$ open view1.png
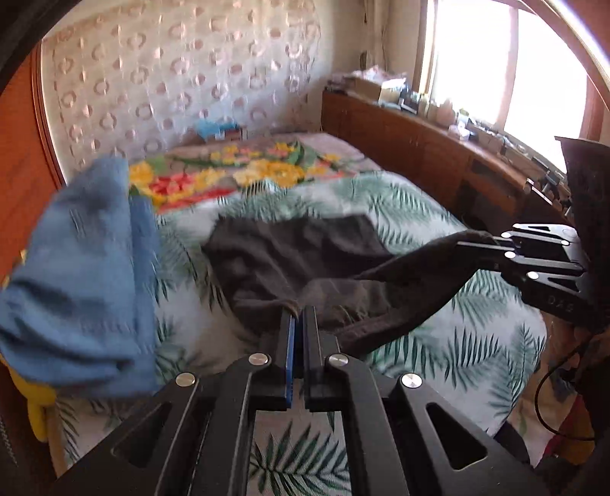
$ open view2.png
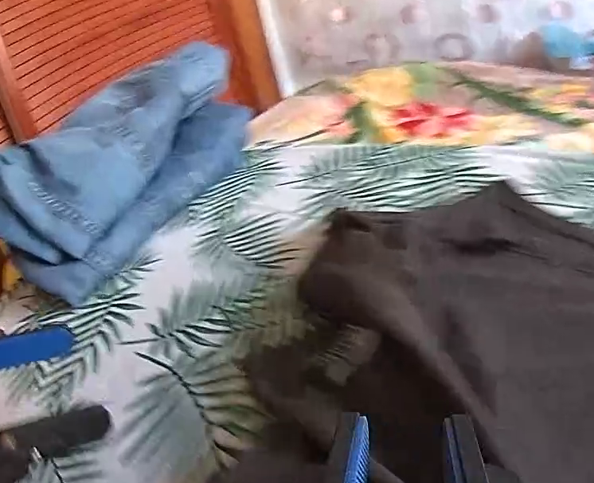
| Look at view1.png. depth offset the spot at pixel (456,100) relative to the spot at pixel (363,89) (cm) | -34 |
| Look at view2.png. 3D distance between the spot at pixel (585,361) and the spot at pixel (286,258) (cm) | 22 |
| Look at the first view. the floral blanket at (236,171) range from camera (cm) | 97 |
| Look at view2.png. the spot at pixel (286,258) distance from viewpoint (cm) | 37 |
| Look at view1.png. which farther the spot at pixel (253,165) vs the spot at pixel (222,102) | spot at pixel (222,102) |
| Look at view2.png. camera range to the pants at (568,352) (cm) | 22 |
